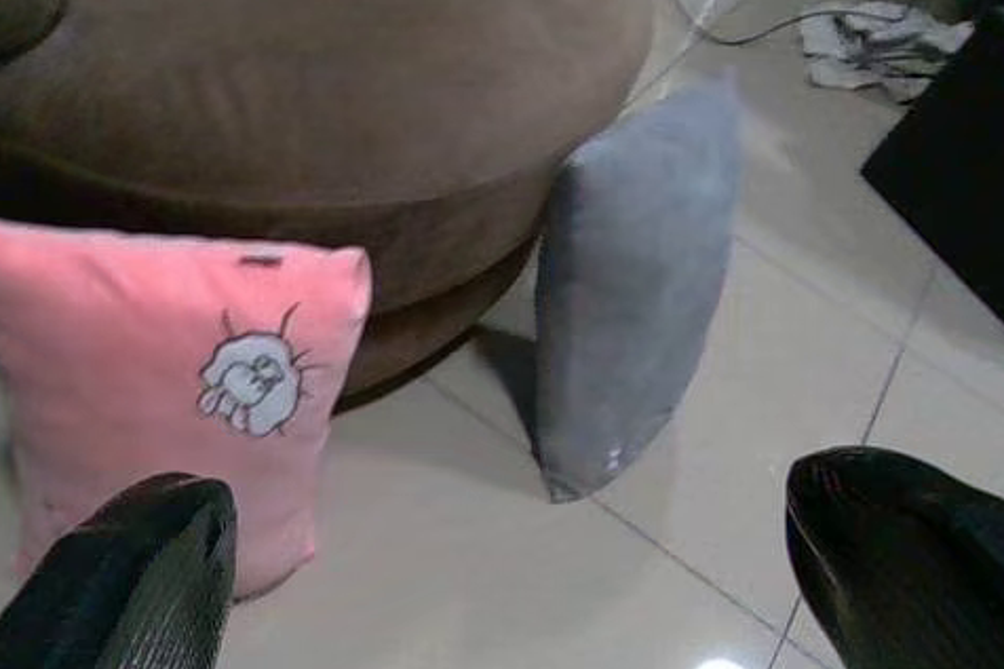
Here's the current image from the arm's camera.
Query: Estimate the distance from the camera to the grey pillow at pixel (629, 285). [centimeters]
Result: approximately 75.7 centimeters
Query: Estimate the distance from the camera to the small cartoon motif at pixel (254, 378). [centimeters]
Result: approximately 56.9 centimeters
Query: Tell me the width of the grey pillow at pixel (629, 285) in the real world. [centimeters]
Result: approximately 17.3 centimeters
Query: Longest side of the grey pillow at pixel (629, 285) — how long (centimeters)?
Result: approximately 37.8 centimeters
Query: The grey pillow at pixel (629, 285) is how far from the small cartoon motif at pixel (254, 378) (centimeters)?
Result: approximately 35.5 centimeters
